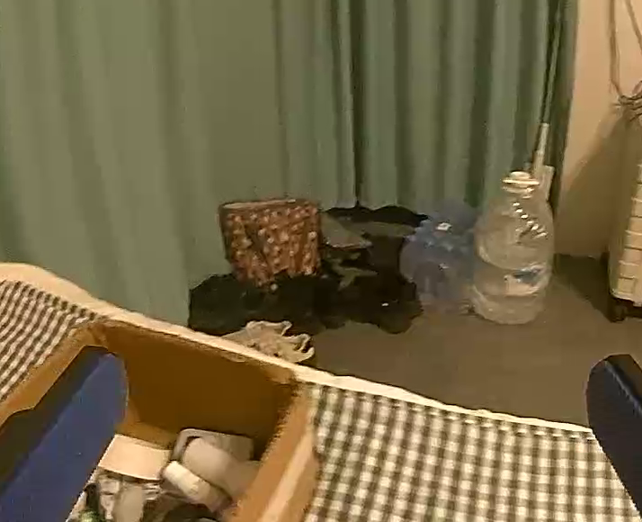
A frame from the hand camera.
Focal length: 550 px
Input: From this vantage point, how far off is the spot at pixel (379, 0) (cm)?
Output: 180.2 centimetres
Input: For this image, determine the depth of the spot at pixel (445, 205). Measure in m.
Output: 1.847 metres
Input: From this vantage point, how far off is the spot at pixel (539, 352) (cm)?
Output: 144.1 centimetres
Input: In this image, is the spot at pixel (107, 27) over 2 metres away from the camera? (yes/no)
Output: No
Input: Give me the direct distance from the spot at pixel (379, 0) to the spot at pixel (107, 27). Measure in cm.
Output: 112.3 centimetres
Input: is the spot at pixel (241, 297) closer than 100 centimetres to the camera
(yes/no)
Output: No
